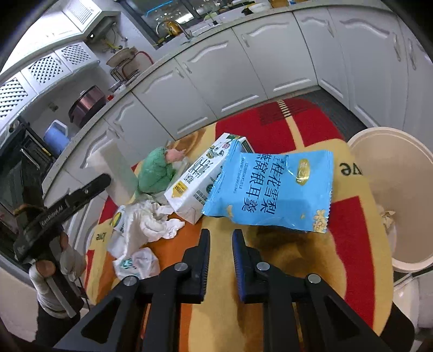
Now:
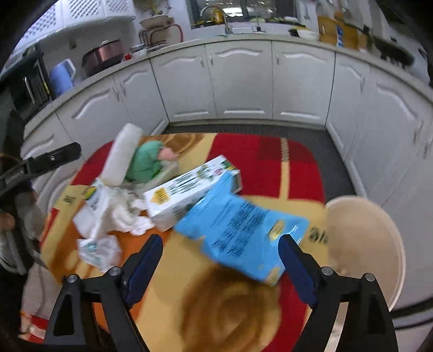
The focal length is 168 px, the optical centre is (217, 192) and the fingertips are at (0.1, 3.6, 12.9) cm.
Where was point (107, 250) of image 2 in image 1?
[143, 262]
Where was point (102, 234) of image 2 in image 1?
[135, 248]
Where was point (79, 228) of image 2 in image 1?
[113, 253]
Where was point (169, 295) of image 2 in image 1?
[217, 285]
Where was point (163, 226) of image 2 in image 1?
[190, 218]
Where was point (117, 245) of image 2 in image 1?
[153, 255]
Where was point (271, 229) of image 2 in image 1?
[298, 172]
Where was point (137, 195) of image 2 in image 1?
[160, 203]
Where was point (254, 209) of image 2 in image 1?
[271, 158]
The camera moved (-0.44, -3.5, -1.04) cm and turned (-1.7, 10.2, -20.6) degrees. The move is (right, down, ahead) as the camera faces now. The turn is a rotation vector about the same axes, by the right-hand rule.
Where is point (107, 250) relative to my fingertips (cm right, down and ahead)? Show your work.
Match in image 1: (143, 262)
Lens distortion: too large to triangulate
Depth by eye: about 16.8 cm
Right of the camera: about -13.8 cm
Down from the camera: about 7.3 cm
Offset = (right, down, depth) - fingertips = (-13.8, 7.3, 16.8) - (0.1, 3.6, 12.9) = (-13.9, 3.7, 3.9) cm
Between the fingers? no
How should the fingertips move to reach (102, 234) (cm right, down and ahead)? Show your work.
Match in image 1: (135, 248)
Lens distortion: too large to triangulate
Depth by eye: about 17.6 cm
Right of the camera: about -14.9 cm
Down from the camera: about 5.5 cm
Offset = (right, down, depth) - fingertips = (-14.9, 5.5, 17.6) - (0.1, 3.6, 12.9) = (-15.0, 1.9, 4.7) cm
Between the fingers? no
